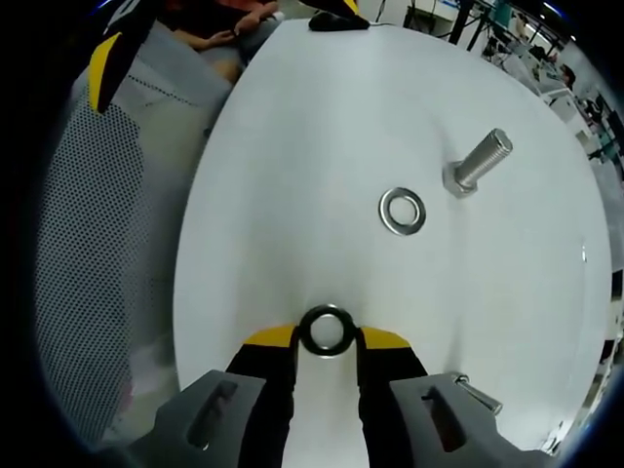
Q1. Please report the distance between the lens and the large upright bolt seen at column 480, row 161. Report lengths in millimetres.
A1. 103 millimetres.

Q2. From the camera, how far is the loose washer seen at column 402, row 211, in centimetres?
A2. 13.8 centimetres.

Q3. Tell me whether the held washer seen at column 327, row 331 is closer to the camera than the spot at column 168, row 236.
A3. Yes.

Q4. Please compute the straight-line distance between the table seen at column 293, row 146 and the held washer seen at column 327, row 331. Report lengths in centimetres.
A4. 13.8 centimetres.

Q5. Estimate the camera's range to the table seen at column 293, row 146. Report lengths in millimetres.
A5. 153 millimetres.

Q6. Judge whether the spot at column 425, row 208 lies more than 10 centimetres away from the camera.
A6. Yes.

